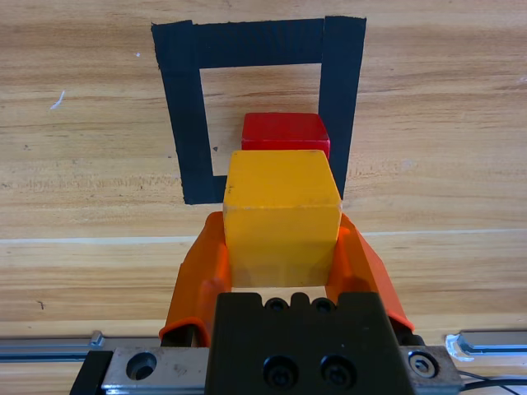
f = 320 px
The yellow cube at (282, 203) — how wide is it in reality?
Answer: About 4.0cm, judging by the image.
